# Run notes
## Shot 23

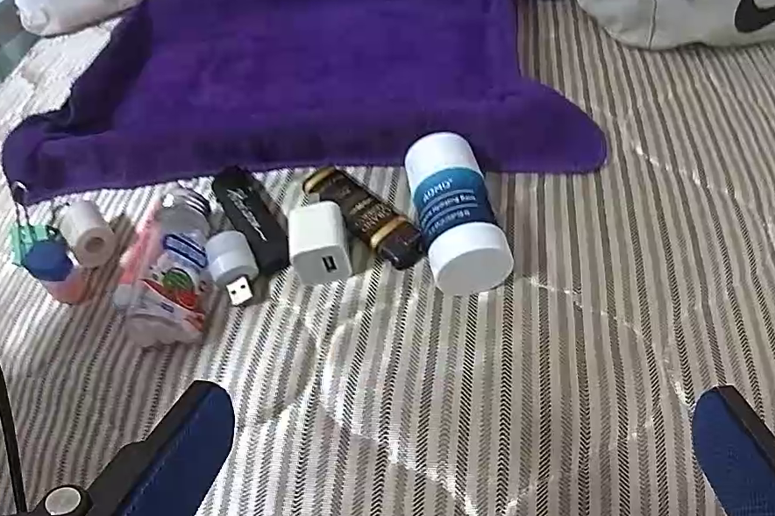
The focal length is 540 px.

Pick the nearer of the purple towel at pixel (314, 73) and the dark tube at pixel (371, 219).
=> the dark tube
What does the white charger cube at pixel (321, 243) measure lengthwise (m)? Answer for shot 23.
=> roughly 0.039 meters
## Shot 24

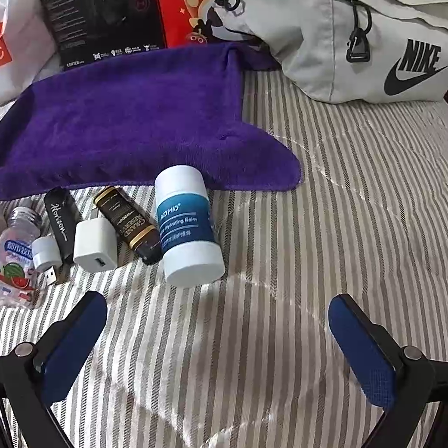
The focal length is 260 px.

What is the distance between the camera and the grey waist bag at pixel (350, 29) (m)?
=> roughly 0.183 meters
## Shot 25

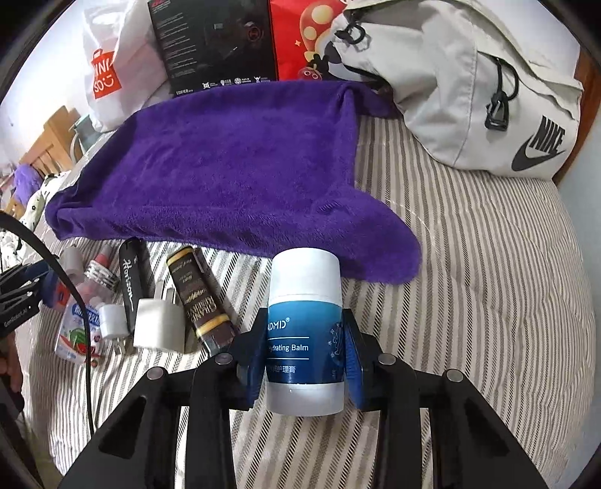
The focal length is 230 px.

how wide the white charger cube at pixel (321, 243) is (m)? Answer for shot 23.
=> roughly 0.027 meters
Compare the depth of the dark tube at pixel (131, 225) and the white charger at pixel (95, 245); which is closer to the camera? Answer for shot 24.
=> the white charger
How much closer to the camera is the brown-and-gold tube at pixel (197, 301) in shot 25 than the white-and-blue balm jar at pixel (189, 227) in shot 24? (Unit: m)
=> 0.026 meters
